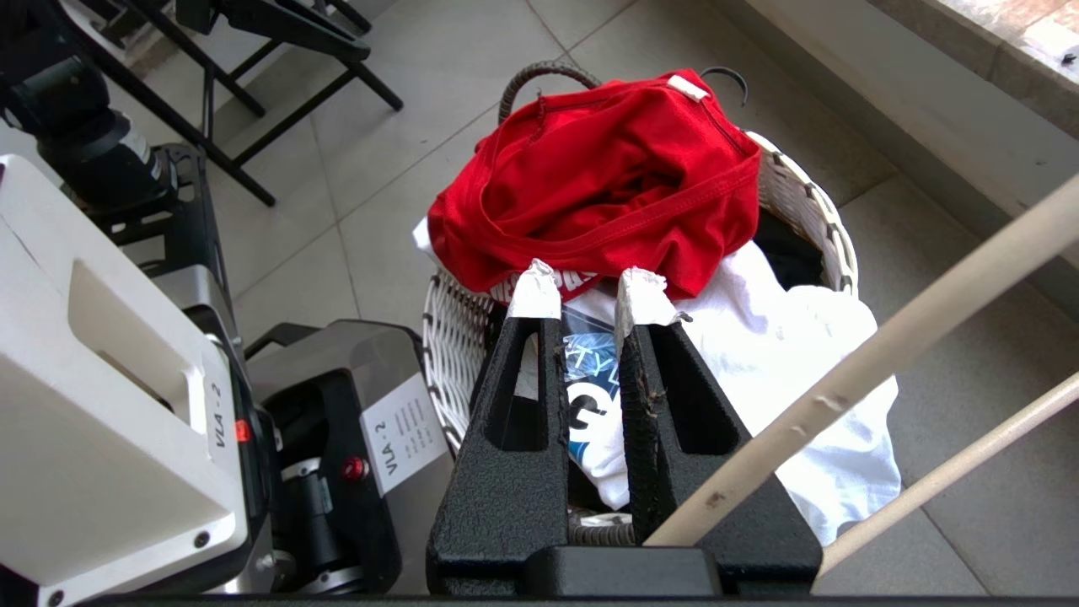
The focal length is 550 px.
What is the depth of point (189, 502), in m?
0.370
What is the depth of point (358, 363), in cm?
66.4
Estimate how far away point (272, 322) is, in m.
1.202
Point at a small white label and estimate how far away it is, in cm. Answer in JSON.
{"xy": [399, 420], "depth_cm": 59.6}
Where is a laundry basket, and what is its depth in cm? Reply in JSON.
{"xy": [458, 310], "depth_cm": 55.2}
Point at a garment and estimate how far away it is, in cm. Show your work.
Position in the image: (604, 186)
Edges: (592, 89), (595, 279)
Apparent size = √((595 − 592)² + (279 − 89)²) = 190 px
Physical size ≈ 14.8 cm
Distance = focal length × physical size ÷ apparent size = 550 × 14.8 ÷ 190 = 42.8 cm
